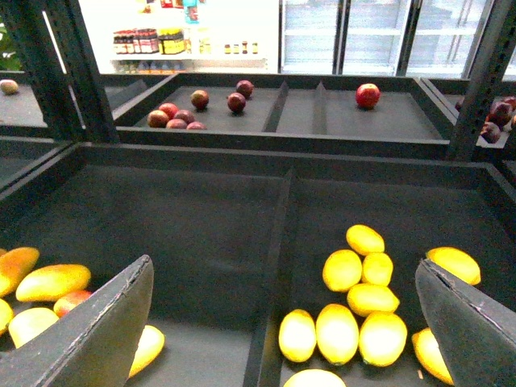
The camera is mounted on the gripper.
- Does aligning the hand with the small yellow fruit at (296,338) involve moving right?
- Yes.
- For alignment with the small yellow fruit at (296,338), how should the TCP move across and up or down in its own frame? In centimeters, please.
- The gripper should go 4.8 cm right and 35.3 cm down.
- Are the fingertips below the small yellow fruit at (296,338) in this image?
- No.
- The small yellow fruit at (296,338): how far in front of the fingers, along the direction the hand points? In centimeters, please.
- The small yellow fruit at (296,338): 23.3 cm.
